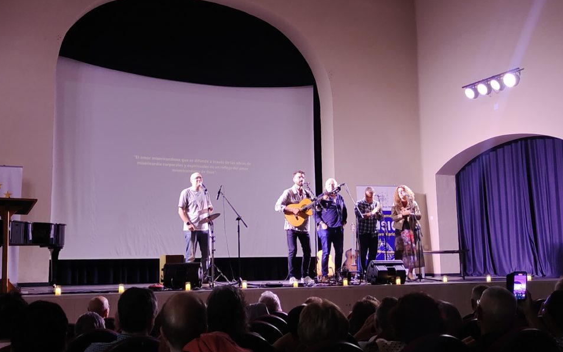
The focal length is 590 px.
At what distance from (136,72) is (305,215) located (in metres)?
3.92

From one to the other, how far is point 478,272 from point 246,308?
909 centimetres

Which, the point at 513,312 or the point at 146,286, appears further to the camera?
the point at 146,286

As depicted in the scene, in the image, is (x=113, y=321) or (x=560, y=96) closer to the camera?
(x=113, y=321)

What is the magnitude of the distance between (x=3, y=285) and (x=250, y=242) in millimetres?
4852

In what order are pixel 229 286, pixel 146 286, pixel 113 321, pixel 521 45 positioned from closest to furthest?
pixel 229 286 < pixel 113 321 < pixel 146 286 < pixel 521 45

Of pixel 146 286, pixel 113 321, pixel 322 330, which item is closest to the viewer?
pixel 322 330

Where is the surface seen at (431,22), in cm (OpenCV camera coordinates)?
(280, -287, 1113)

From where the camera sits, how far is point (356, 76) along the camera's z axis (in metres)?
10.8

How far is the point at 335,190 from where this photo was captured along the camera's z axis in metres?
7.46

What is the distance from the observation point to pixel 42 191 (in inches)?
327

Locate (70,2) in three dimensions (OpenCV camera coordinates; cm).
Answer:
(-314, -259, 876)

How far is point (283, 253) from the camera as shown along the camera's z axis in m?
10.4

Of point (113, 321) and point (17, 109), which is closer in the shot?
point (113, 321)

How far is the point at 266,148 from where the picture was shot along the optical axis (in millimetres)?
10406

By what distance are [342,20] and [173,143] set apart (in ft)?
12.7

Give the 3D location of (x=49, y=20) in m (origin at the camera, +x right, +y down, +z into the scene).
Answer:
(-3.38, -2.26, 8.56)

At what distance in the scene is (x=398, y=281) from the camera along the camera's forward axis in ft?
23.9

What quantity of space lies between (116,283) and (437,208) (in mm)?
5666

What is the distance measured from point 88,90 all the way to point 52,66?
2.32 ft

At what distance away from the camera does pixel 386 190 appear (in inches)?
417

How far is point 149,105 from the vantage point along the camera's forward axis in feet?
31.1

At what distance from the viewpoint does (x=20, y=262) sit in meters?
8.07
